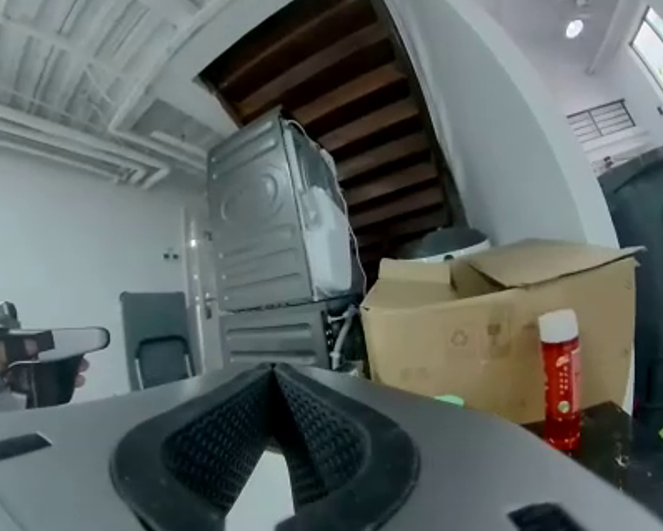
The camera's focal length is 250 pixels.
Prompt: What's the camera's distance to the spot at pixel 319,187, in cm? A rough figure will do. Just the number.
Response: 107

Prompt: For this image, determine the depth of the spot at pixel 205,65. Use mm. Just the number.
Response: 1126

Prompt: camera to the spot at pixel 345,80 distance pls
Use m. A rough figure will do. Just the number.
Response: 1.45

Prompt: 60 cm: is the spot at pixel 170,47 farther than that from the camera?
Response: yes

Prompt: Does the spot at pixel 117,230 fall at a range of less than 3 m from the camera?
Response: yes

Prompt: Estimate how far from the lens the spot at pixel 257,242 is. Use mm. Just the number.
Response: 954

